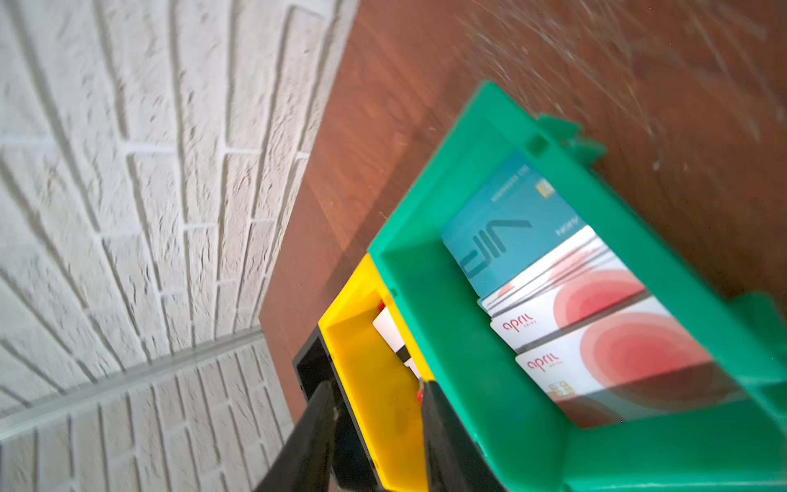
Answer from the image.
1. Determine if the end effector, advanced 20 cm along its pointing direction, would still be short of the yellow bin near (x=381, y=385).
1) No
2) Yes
1)
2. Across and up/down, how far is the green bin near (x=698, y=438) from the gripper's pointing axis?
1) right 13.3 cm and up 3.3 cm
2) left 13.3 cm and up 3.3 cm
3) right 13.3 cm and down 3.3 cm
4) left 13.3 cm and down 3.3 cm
3)
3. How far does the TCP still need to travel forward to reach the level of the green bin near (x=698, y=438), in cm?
0.9 cm
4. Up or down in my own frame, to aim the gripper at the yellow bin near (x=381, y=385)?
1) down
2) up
1)
